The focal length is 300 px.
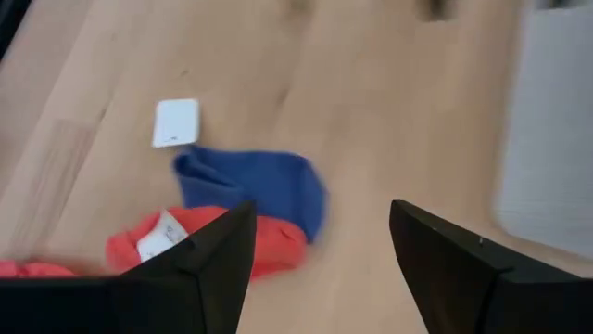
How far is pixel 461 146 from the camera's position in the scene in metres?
0.302

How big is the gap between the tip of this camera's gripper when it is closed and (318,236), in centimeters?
17.0

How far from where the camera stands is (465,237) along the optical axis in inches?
2.99

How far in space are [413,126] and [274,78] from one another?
0.146m

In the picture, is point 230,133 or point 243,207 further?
point 230,133

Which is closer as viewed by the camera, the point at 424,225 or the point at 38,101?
the point at 424,225

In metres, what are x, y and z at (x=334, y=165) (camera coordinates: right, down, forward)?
(0.037, -0.002, 0.285)

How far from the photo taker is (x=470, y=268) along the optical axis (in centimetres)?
6.5

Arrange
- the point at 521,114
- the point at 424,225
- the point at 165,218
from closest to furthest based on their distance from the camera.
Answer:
the point at 424,225, the point at 165,218, the point at 521,114

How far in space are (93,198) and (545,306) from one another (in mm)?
301

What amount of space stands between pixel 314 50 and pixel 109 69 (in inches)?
7.50

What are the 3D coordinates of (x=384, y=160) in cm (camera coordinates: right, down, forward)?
(8.6, -0.6, 29.1)

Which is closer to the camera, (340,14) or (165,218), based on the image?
(165,218)

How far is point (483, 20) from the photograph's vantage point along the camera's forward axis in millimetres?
327

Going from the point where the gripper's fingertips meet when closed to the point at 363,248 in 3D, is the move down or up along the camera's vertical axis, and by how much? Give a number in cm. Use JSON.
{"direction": "down", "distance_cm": 5.6}

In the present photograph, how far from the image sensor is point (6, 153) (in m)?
0.251

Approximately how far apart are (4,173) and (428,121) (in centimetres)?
38.7

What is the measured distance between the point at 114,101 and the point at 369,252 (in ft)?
0.877

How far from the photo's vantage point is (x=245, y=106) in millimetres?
281

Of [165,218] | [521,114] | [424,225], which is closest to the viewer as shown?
[424,225]

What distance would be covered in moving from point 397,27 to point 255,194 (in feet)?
0.749

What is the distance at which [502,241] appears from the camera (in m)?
0.292

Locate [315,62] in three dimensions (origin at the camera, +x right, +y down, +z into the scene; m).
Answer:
(0.019, -0.104, 0.297)

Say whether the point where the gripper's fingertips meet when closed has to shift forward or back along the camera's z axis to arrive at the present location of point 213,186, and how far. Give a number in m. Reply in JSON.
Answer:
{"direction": "forward", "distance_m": 0.143}

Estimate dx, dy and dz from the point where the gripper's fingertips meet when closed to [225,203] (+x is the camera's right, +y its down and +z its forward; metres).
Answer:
(-0.070, 0.012, 0.143)

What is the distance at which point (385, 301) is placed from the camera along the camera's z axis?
273mm

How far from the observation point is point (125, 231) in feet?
0.844
